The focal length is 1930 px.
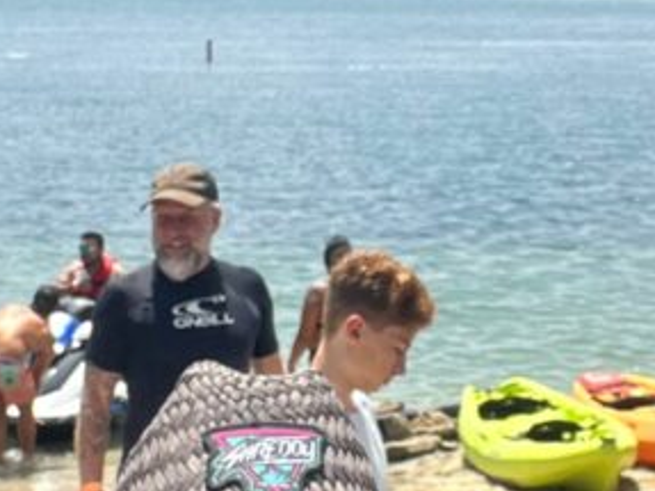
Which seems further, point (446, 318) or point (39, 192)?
point (39, 192)

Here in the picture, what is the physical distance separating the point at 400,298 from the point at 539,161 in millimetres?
34338

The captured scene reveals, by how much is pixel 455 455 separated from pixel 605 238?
1482cm

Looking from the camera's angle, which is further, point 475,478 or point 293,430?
point 475,478

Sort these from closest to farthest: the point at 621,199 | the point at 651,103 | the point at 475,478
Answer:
the point at 475,478
the point at 621,199
the point at 651,103

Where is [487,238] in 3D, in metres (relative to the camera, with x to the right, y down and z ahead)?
(2.25, -0.10, 27.16)

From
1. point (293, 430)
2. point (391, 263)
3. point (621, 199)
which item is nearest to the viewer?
point (293, 430)

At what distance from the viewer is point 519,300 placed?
71.6 ft

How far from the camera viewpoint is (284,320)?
2033 centimetres

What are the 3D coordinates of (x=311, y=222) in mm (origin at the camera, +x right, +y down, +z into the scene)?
(-239, -342, 29171)

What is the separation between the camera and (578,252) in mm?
25994

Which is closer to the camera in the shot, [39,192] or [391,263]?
[391,263]

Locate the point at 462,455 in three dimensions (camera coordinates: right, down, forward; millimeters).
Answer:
(909, 1417, 12978)

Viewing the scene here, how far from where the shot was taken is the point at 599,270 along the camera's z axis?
2436 cm

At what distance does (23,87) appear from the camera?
61.1 m

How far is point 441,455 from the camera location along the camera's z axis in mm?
13114

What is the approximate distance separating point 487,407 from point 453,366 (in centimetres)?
502

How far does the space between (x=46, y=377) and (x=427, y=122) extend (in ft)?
117

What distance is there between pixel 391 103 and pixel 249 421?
176 feet

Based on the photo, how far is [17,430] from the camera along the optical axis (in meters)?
14.0

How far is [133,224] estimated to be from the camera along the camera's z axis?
28896 millimetres

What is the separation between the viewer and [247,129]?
154ft

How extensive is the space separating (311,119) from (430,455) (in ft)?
121
